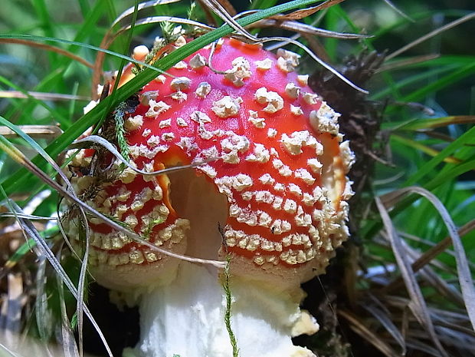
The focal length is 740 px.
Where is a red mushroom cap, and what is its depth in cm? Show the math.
Pixel: (240, 163)
Opposite edges: (99, 193), (348, 147)
Size in the image = √((348 - 99)² + (193 - 147)²) = 253 px
Physical size ≈ 6.2 cm
Distance = focal length · physical size / size in the image = 740 · 6.2 / 253 = 18.1 cm
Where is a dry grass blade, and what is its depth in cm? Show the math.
Pixel: (455, 242)
Opposite edges: (414, 186), (473, 329)
Size in the image = √((473 - 414)² + (329 - 186)²) = 155 px
Physical size ≈ 4.2 cm
Distance = focal length · physical size / size in the image = 740 · 4.2 / 155 = 20.1 cm
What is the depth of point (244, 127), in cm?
18.0
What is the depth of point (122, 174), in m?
0.179
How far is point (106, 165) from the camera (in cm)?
18.4
